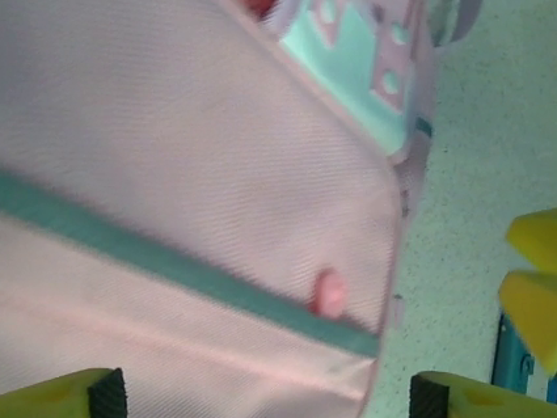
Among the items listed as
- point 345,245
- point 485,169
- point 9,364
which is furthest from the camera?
point 485,169

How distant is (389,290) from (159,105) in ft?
0.465

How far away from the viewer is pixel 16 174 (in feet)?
0.413

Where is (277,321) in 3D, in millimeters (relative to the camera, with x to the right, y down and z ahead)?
(-1, 41, 185)

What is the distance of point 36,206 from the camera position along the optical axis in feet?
0.421

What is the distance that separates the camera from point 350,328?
0.704 ft

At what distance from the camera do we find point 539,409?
74 mm

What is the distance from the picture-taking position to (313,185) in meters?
0.205

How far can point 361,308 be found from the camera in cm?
22.3

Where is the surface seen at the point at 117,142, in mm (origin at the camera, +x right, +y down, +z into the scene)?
(-48, -20, 149)

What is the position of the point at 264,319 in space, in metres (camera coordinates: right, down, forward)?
(-0.005, 0.039, 0.181)

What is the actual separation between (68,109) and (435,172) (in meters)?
0.395

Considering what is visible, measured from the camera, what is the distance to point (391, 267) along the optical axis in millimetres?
245

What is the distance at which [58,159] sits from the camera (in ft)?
0.442

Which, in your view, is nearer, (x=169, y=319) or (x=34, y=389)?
(x=34, y=389)

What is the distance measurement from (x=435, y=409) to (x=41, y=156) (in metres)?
0.110

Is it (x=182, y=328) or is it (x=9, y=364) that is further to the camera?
(x=182, y=328)

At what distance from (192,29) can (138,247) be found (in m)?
0.075

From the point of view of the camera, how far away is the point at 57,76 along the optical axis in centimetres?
13.7

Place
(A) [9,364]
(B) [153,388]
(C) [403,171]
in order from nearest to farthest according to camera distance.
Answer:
(A) [9,364] < (B) [153,388] < (C) [403,171]

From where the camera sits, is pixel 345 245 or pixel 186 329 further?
pixel 345 245

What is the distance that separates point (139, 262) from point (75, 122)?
0.044m
